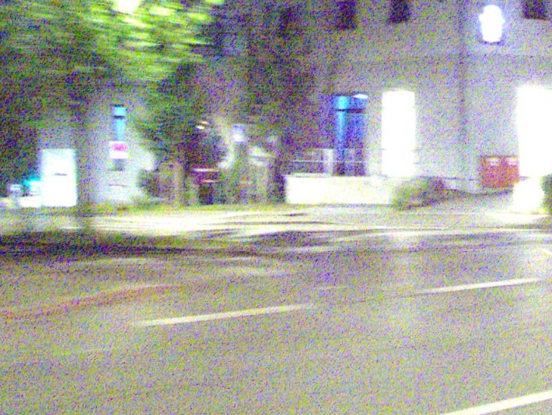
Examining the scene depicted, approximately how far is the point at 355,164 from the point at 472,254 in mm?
21145

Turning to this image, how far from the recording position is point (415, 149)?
96.6 feet

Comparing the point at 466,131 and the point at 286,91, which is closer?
the point at 466,131

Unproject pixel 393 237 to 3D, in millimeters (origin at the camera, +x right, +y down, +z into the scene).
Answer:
(2162, 546, 13638)

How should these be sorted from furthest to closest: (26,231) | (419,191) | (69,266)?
(419,191) → (26,231) → (69,266)

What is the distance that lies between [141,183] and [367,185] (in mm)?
17134

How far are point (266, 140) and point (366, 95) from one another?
20.2 feet

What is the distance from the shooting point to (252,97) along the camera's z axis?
30.5 metres

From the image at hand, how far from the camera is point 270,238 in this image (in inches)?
599

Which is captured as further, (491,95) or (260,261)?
(491,95)

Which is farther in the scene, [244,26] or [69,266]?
[244,26]

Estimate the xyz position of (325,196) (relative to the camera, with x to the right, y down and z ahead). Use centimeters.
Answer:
(201, -40, 2988)

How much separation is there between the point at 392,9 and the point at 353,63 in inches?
108

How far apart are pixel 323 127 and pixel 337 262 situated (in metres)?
23.1

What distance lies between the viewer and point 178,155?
1561 inches

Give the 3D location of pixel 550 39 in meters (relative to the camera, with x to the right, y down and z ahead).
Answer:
(10.87, -6.37, 27.99)

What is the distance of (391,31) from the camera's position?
29.7 meters

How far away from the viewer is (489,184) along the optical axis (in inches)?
1073

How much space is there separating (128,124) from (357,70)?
16169mm

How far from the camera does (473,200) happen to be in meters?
23.5

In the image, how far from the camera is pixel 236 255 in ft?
38.6

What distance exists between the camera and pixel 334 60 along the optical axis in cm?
3201

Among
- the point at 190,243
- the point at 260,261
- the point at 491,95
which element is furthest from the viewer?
the point at 491,95
